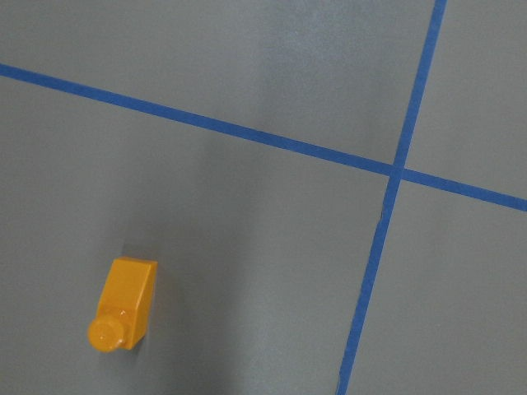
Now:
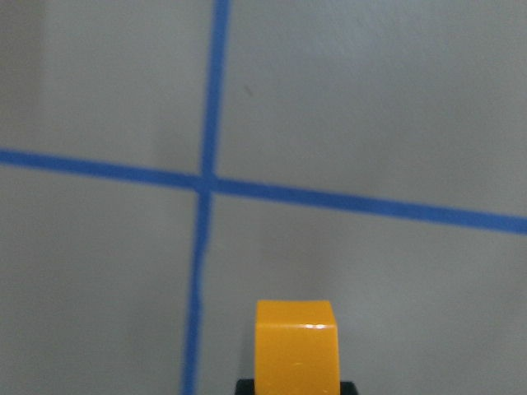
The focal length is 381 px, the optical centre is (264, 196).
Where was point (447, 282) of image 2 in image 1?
[106, 145]
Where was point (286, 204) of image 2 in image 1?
[4, 79]
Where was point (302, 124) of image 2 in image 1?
[22, 27]
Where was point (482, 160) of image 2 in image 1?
[136, 64]
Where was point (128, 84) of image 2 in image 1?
out of view
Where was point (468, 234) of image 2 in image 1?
[123, 113]
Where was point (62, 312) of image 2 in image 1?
out of view
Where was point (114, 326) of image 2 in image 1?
out of view
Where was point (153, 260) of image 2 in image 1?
out of view
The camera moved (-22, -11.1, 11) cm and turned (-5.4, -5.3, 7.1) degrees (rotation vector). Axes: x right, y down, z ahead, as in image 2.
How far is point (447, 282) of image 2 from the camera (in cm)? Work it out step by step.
In image 1: (106, 145)
Lens distortion: small
Corrected for the turn = (106, 145) rotated by (5.4, 5.3, -7.1) degrees = (137, 128)
Parallax in x = 137 - 447 = -310 px
Pixels from centre = 137 - 264 = -127 px
Depth = (focal length · move right - pixels from centre · move ahead) / parallax = (381 · (-22) - (-127) · 11) / (-310) = (-8382 - (-1397)) / (-310) = -6985 / (-310) = 22.5 cm
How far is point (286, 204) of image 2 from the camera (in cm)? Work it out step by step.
In image 1: (4, 79)
Lens distortion: small
Corrected for the turn = (4, 79) rotated by (5.4, 5.3, -7.1) degrees = (32, 77)
Parallax in x = 32 - 286 = -254 px
Pixels from centre = 32 - 264 = -232 px
Depth = (focal length · move right - pixels from centre · move ahead) / parallax = (381 · (-22) - (-232) · 11) / (-254) = (-8382 - (-2552)) / (-254) = -5830 / (-254) = 23.0 cm
